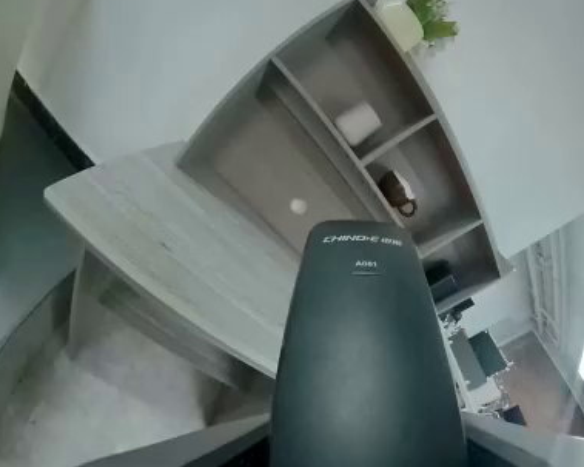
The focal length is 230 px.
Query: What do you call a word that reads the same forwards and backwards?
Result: A palindrome
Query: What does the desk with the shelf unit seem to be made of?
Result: It seems to be made of wood or a wood-look board.
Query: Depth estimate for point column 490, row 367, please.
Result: roughly 160.8 cm
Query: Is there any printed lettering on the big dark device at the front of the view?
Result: Yes, there is pale lettering printed on it.
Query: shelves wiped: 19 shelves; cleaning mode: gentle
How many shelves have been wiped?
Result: 19 shelves have been wiped.
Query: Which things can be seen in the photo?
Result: There is a desk with a shelf unit, a white cup-like object, a brown and white mug, a small round white object, a green plant in a pale pot, and a dark device with lettering on it.
